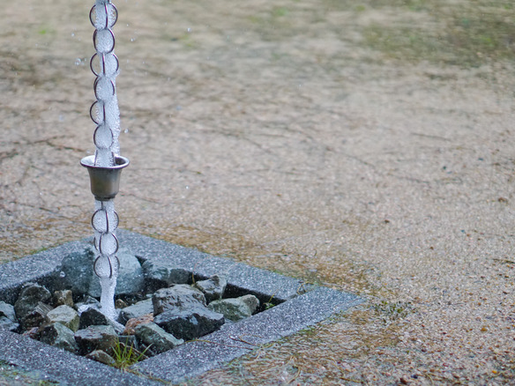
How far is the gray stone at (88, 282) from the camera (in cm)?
280.3
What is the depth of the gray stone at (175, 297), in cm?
259.2
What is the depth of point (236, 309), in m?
2.617
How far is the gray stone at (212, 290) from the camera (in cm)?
274.2
